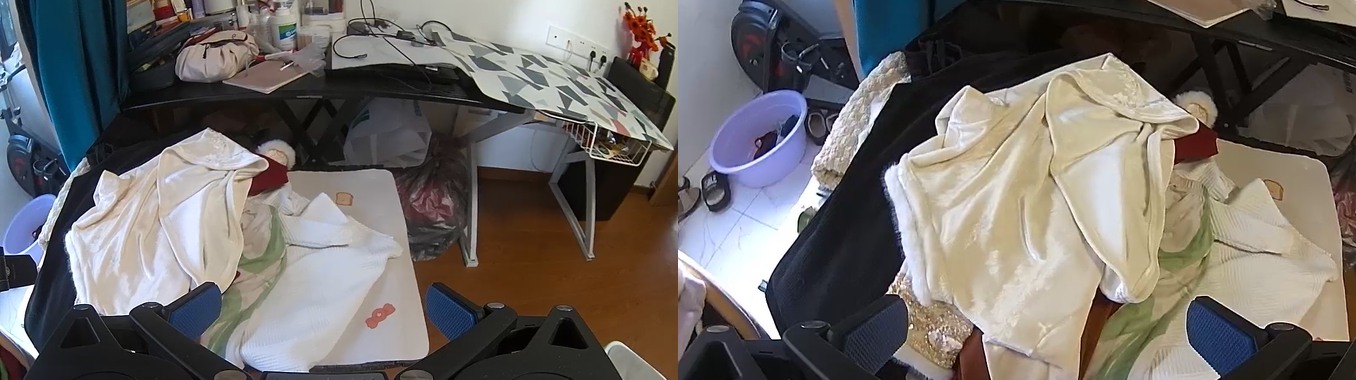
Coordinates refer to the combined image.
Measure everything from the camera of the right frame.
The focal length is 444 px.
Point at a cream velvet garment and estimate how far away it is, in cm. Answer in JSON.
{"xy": [1021, 196], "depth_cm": 56.5}
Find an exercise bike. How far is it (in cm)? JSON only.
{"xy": [761, 31], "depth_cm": 135.4}
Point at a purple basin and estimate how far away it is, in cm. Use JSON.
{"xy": [759, 137], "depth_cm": 155.4}
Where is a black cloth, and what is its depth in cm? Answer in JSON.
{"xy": [838, 243], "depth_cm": 57.5}
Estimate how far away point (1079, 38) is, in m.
1.14
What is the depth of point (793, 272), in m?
0.58
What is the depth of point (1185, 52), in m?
1.27
